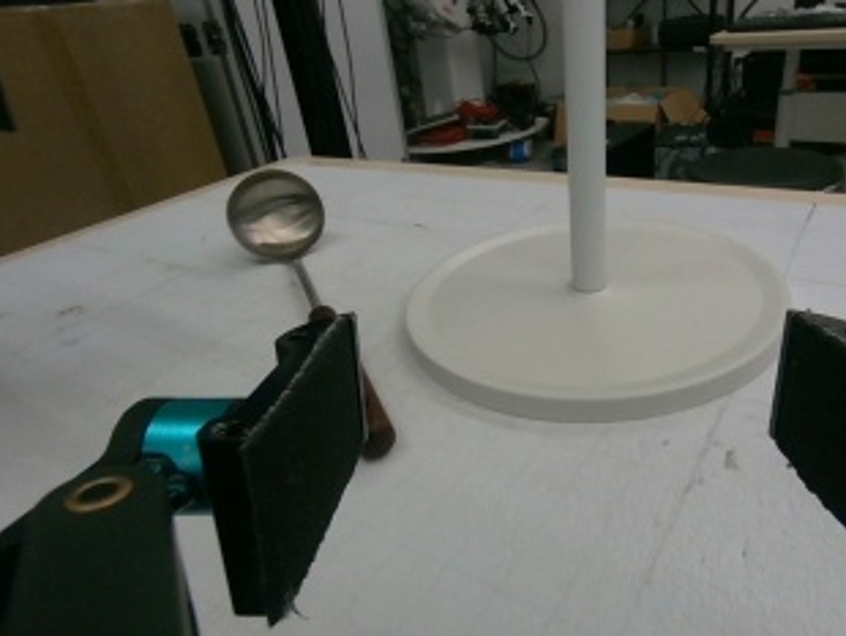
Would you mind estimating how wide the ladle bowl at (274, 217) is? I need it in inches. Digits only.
2.6
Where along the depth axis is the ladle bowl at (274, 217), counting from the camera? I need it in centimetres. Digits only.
44.3
